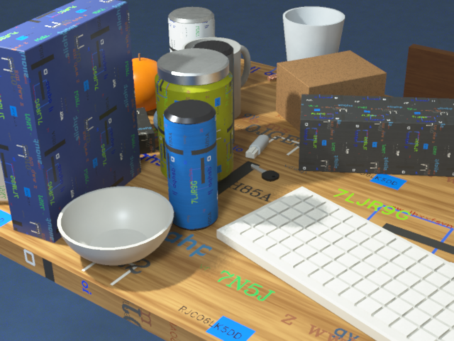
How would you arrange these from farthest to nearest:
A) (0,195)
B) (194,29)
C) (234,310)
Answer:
(194,29), (0,195), (234,310)

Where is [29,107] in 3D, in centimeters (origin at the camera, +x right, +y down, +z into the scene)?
(-18.8, -6.0, 70.5)

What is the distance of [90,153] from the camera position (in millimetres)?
803

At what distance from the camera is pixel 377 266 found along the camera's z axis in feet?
2.33

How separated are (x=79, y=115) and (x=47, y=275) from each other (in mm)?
170

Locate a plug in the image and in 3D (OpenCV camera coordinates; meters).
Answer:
(257,146), at (0.039, -0.030, 0.935)

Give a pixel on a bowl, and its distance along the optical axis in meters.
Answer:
[115,224], 0.797 meters

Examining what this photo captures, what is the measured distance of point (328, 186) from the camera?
0.88 meters

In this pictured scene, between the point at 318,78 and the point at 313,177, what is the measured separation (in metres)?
0.15

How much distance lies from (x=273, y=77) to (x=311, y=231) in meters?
0.43

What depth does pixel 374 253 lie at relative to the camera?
73.4 centimetres

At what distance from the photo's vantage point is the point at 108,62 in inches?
31.37

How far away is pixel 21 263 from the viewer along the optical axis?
79.4cm

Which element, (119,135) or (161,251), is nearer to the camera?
(161,251)

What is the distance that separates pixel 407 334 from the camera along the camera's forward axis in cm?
62.8

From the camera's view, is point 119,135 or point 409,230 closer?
point 409,230

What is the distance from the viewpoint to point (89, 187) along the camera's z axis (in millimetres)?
816

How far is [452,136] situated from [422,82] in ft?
5.50

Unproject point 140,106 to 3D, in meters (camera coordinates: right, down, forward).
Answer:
(-0.120, -0.089, 1.034)
